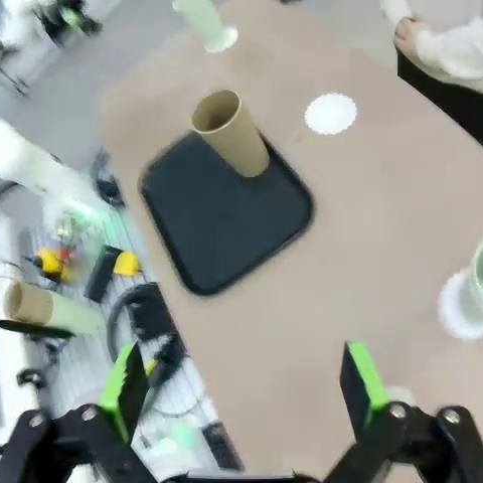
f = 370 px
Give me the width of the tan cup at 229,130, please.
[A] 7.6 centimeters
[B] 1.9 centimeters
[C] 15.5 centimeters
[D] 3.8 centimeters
A
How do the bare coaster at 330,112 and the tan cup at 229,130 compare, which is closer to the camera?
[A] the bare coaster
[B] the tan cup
B
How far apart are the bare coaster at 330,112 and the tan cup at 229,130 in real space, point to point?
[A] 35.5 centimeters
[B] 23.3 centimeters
B
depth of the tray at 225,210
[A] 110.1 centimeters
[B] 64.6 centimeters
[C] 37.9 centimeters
B
